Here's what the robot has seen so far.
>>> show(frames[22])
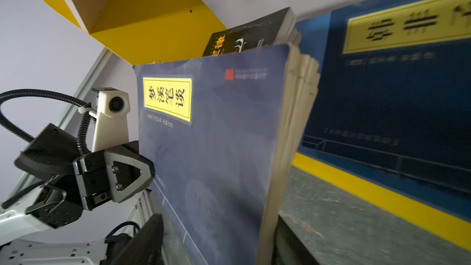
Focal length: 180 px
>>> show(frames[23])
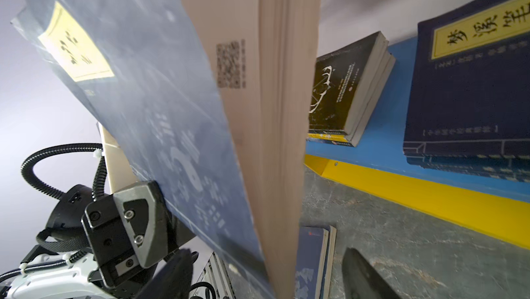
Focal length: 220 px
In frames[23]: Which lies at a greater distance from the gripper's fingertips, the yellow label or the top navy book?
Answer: The top navy book
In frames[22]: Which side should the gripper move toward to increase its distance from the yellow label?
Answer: Left
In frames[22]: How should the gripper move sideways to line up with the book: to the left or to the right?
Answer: Right
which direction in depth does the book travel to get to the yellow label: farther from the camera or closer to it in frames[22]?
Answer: Closer
